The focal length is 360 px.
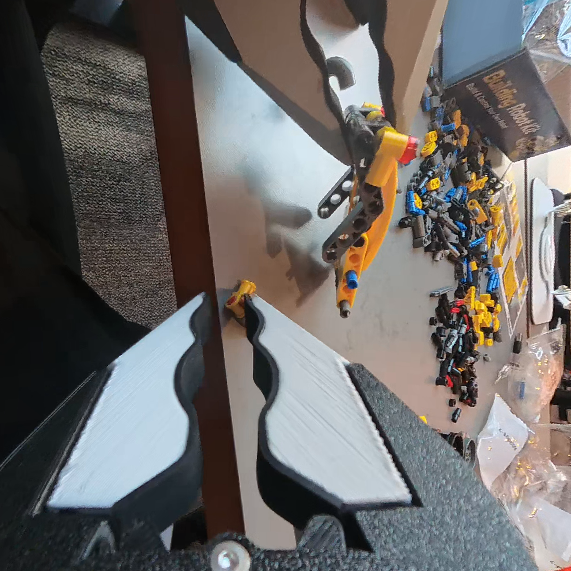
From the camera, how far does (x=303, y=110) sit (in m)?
0.14

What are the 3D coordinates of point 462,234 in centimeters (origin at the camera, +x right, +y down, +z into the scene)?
(15.2, -3.9, 35.7)

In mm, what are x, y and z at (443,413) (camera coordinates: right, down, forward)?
(138, 120, 332)

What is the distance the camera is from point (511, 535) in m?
0.06

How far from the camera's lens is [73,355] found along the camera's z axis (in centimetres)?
18.9

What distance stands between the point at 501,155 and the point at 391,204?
420mm

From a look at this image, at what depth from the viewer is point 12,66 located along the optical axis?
29.4cm

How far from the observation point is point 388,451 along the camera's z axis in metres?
0.07

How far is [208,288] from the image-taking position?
152mm

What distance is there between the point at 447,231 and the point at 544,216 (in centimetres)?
44.7

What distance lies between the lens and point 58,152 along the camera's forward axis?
0.34m

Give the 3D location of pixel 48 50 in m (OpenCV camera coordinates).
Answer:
(-0.491, -0.470, 0.735)

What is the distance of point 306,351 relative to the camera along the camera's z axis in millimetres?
103

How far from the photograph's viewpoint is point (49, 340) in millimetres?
180

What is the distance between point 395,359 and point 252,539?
163mm
